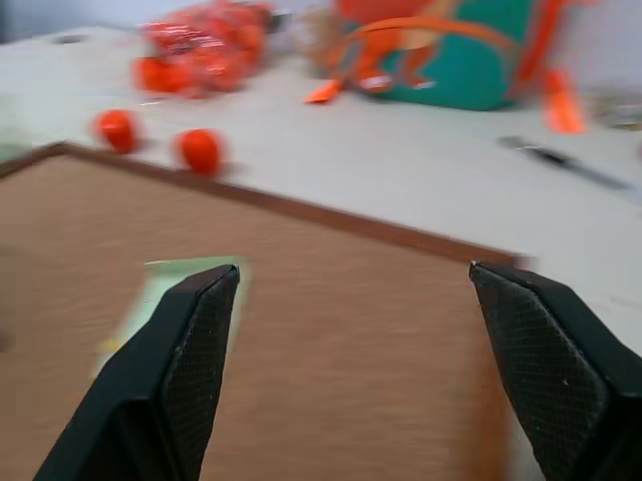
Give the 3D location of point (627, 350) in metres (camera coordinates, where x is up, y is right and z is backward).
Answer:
(-0.018, 0.050, -0.062)

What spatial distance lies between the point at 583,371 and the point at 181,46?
53.0 cm

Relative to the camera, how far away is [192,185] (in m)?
0.29

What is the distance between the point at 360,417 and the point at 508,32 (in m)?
0.41

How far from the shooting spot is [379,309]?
195mm

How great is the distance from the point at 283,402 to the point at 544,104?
1.527 feet

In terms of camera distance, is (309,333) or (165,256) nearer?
(309,333)

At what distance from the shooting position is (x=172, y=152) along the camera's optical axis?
1.162 feet

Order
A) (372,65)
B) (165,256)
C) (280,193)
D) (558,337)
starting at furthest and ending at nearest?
(372,65), (280,193), (165,256), (558,337)

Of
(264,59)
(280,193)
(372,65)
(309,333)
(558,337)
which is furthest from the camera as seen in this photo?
(264,59)

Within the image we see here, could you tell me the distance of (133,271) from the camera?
21.8 centimetres

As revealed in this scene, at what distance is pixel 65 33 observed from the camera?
776 millimetres

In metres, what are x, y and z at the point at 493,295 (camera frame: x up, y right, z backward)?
(-0.013, 0.043, -0.095)

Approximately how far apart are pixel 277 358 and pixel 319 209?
0.379 ft

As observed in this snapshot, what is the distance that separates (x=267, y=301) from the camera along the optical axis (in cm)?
20.0

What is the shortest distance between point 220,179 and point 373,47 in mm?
254

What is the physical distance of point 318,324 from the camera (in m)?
0.19

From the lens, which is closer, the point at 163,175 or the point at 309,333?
the point at 309,333

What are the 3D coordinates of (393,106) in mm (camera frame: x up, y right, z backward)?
(154, 91, -449)

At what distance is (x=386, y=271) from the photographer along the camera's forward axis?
21.7cm

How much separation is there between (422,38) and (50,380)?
442 millimetres

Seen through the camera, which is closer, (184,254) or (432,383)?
(432,383)

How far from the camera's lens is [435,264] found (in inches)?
8.69
